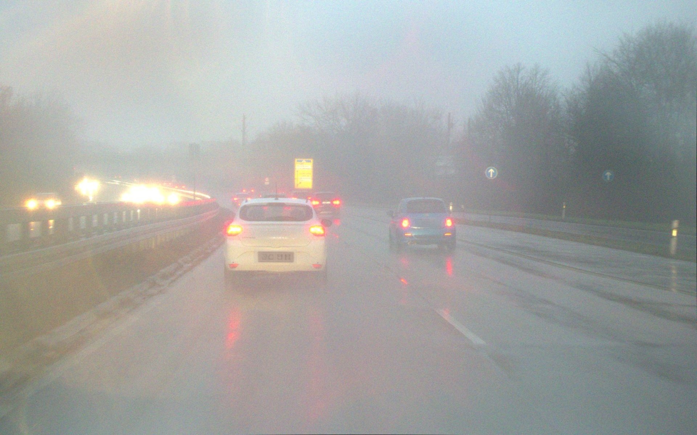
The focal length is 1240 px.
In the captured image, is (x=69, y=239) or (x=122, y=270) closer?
(x=69, y=239)

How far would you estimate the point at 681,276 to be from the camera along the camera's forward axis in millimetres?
32302

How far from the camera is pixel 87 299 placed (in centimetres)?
1725

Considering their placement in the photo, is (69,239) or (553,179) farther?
(553,179)

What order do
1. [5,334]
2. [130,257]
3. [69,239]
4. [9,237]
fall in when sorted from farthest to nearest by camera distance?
[130,257] > [69,239] > [9,237] > [5,334]

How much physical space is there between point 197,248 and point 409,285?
46.7 ft

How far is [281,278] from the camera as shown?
765 inches

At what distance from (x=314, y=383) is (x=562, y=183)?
1775 inches

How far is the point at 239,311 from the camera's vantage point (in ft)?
63.6

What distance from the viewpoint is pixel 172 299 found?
759 inches

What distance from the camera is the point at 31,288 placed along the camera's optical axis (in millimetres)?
18308

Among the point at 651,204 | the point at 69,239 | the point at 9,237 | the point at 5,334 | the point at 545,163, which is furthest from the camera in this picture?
the point at 545,163

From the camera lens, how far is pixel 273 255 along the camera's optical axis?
19.4 metres

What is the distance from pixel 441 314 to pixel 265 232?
14.1 m

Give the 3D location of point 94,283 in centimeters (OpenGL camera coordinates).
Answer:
(-405, -112, -2000)

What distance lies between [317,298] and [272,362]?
3.97 ft

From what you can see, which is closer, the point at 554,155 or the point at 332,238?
the point at 332,238

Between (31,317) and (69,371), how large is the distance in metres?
3.97

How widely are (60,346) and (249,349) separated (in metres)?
7.11

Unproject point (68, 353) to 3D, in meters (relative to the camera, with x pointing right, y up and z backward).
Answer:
(-2.65, -1.33, -11.85)

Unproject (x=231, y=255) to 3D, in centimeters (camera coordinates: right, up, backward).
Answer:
(-180, -67, -1946)

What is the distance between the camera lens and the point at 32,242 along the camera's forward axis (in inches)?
661

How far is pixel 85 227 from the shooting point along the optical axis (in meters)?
20.8
